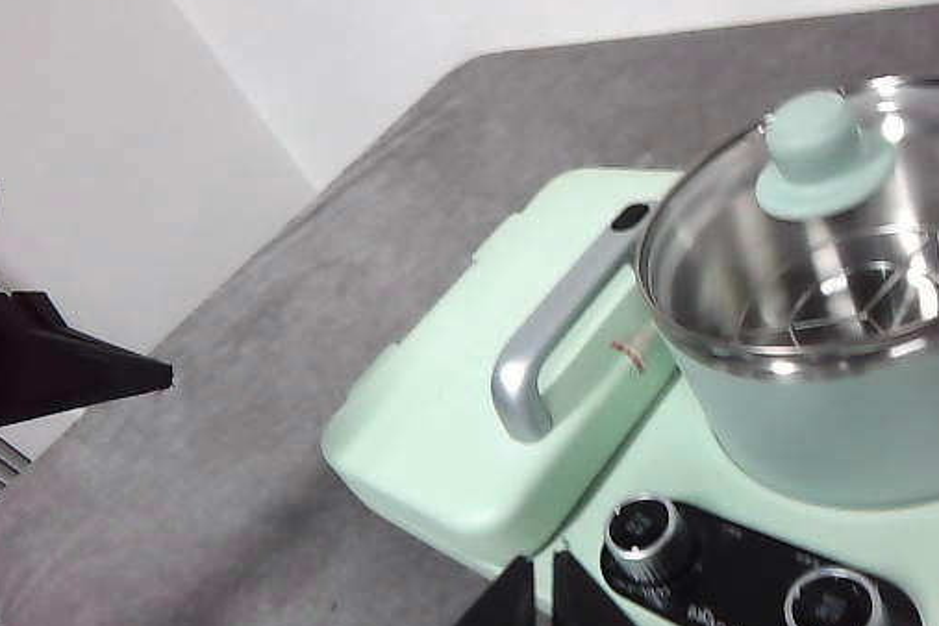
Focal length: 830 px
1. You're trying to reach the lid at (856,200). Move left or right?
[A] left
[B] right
B
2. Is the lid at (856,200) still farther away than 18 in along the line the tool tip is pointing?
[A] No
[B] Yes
A
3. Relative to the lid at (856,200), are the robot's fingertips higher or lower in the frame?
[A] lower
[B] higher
A
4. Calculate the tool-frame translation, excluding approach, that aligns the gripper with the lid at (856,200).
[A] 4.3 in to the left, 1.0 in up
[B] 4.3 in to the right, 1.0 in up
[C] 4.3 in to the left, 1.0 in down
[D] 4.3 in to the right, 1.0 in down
B
